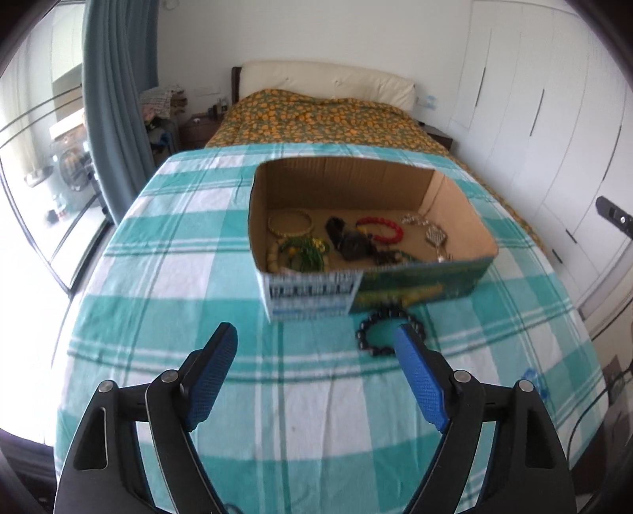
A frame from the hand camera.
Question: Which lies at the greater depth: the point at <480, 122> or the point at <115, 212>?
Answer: The point at <480, 122>, it's more distant.

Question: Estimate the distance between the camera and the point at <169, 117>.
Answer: Approximately 154 cm.

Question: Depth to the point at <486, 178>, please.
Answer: That's 188 cm.

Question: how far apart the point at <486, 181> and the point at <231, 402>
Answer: Approximately 263 cm.

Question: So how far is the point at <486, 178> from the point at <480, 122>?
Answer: Just about 61 cm.

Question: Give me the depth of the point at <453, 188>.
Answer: Approximately 33 cm.

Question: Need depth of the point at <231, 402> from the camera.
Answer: Approximately 19 cm.

